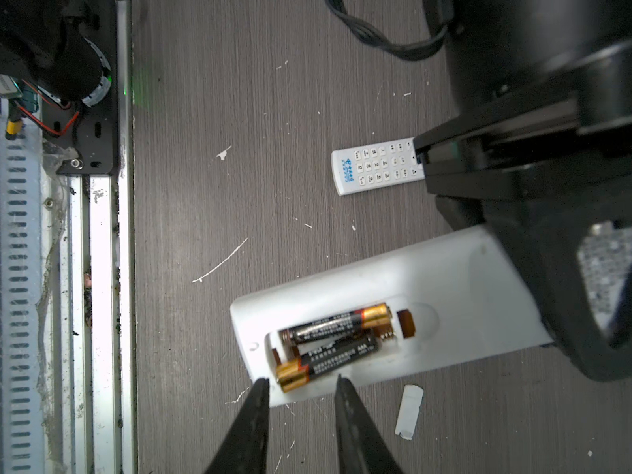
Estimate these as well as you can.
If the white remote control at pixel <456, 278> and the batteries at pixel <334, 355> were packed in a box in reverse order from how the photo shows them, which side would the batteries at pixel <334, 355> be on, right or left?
Right.
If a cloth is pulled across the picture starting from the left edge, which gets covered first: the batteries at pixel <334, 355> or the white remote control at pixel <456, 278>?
The batteries.
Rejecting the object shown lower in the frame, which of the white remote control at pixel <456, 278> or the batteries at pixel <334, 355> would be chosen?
The white remote control.
